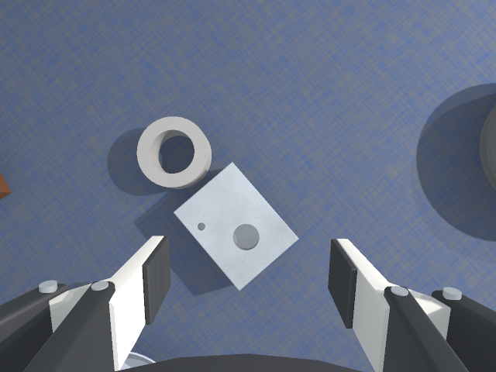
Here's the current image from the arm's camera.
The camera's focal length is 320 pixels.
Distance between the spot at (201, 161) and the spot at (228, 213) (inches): 1.7 inches
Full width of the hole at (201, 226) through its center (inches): 0.2 inches
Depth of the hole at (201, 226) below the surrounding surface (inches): 0.3 inches
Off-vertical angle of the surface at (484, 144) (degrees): 18°
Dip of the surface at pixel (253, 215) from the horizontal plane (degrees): 0°
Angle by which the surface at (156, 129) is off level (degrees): 1°
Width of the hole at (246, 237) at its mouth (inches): 0.7 inches
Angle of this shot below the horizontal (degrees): 86°
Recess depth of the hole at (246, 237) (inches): 0.4 inches
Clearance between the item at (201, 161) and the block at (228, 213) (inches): 0.3 inches
